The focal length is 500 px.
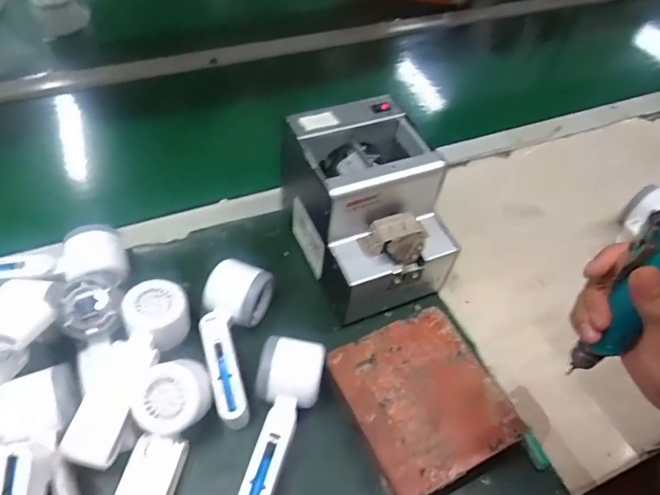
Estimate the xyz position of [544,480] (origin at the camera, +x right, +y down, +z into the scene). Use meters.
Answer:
(0.190, 0.206, 0.445)

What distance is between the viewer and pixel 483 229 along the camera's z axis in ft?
2.035

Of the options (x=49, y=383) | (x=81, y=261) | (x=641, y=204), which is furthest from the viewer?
(x=641, y=204)

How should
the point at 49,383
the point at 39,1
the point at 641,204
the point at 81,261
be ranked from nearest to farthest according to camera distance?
the point at 49,383
the point at 81,261
the point at 641,204
the point at 39,1

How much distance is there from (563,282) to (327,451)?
1.130ft

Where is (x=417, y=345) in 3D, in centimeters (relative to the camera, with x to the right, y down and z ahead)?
(8.3, 9.3, 47.5)

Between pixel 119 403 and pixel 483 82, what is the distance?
3.470ft

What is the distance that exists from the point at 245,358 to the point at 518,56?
980 mm

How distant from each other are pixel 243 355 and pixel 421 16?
757 mm

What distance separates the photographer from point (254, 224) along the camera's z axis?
59.8 centimetres

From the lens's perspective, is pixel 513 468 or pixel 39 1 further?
pixel 39 1

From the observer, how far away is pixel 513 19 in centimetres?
102.2

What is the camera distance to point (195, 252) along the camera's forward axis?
21.90 inches

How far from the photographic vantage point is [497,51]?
3.583 ft

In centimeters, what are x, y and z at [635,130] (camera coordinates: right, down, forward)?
(47.0, -18.0, 77.4)

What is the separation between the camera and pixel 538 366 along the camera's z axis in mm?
518

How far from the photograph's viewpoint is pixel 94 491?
407 millimetres

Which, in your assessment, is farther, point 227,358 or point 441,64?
point 441,64

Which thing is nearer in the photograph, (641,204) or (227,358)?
(227,358)

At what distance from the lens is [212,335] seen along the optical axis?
18.27 inches

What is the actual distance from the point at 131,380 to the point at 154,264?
0.491ft

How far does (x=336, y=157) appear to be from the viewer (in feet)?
1.744

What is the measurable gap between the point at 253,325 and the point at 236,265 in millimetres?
63
